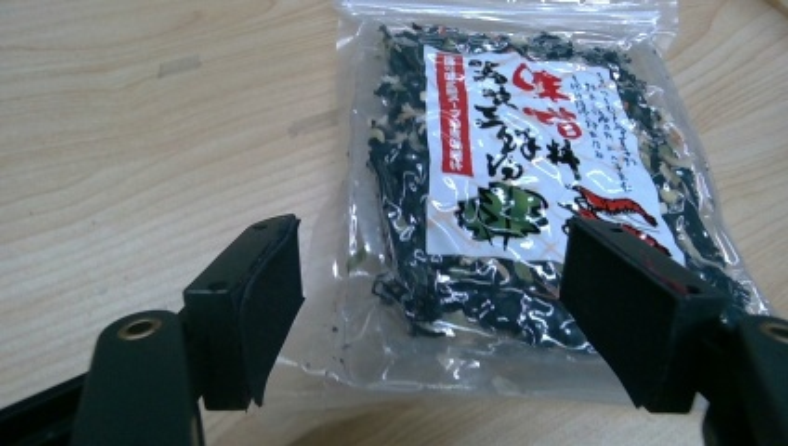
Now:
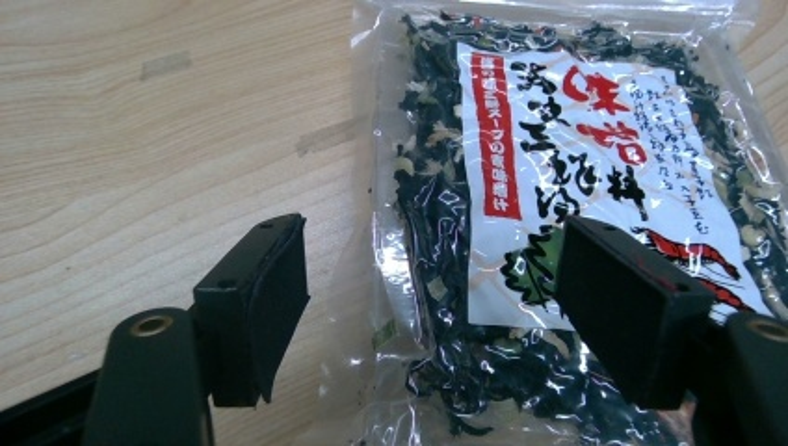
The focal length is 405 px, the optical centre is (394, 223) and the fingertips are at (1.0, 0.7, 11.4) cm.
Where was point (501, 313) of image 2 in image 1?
[454, 246]
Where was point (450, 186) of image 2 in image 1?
[414, 150]
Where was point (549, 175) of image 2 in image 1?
[498, 145]
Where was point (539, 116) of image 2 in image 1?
[491, 100]
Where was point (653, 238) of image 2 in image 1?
[584, 193]
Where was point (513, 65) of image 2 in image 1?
[471, 63]
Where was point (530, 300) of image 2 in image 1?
[479, 236]
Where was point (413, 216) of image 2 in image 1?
[382, 171]
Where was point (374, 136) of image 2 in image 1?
[352, 115]
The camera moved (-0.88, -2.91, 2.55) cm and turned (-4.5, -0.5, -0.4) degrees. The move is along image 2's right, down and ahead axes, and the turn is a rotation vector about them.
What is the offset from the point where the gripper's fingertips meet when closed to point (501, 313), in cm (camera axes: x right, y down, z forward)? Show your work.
In image 1: (454, 246)
Lens distortion: small
With the camera's turn undone = (454, 246) rotated by (4.5, 0.5, 0.4) degrees = (457, 215)
Shift in y = 215 - 313 = -98 px
Pixels from centre = 215 - 223 = -8 px
Depth = (focal length * move down - pixels from centre * move ahead) / shift = (405 * (-2.91) - (-8) * 2.55) / (-98) = (-1178.55 - (-20.4)) / (-98) = -1158.15 / (-98) = 11.8 cm
Right of the camera = (x - centre x) * depth / focal length = (501 - 394) * 11.8 / 405 = 3.1 cm
Down from the camera = (y - centre y) * depth / focal length = (313 - 223) * 11.8 / 405 = 2.6 cm
From the fingertips = (right, down, depth) - fingertips = (3.1, 2.6, 11.8) - (1.0, 0.7, 11.4) = (2.1, 1.9, 0.4) cm
Between the fingers? no
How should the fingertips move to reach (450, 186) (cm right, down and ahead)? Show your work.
In image 1: (414, 150)
Lens distortion: small
With the camera's turn undone = (414, 150) rotated by (4.5, 0.5, 0.4) degrees = (419, 117)
Shift in y = 117 - 186 = -69 px
Pixels from centre = 117 - 223 = -106 px
Depth = (focal length * move down - pixels from centre * move ahead) / shift = (405 * (-2.91) - (-106) * 2.55) / (-69) = (-1178.55 - (-270.3)) / (-69) = -908.25 / (-69) = 13.2 cm
Right of the camera = (x - centre x) * depth / focal length = (450 - 394) * 13.2 / 405 = 1.8 cm
Down from the camera = (y - centre y) * depth / focal length = (186 - 223) * 13.2 / 405 = -1.2 cm
From the fingertips = (right, down, depth) - fingertips = (1.8, -1.2, 13.2) - (1.0, 0.7, 11.4) = (0.8, -1.9, 1.8) cm
Between the fingers? no
